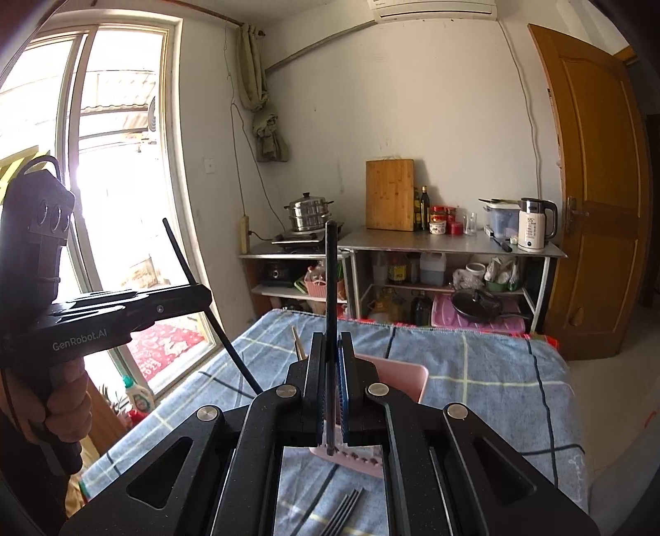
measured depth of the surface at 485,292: 121 centimetres
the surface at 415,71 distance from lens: 112 centimetres
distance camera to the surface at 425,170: 137 centimetres
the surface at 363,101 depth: 134 centimetres
